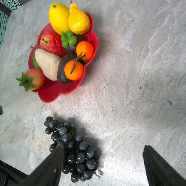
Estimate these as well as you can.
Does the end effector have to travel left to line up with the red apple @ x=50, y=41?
Yes.

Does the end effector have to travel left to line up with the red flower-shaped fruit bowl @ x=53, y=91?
Yes.

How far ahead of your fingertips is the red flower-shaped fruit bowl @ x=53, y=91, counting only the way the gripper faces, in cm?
Around 20.6 centimetres.

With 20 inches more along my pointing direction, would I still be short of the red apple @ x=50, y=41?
No.

